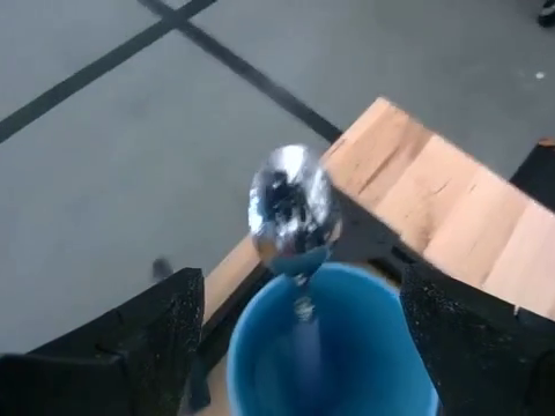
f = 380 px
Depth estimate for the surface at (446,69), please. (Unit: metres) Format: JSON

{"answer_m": 1.487}

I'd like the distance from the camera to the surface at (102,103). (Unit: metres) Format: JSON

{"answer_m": 1.341}

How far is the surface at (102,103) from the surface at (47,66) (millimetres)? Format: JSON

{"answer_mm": 307}

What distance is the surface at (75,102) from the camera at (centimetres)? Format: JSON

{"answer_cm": 133.5}

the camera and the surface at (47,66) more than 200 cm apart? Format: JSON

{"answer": false}

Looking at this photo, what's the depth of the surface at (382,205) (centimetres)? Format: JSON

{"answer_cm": 27.3}

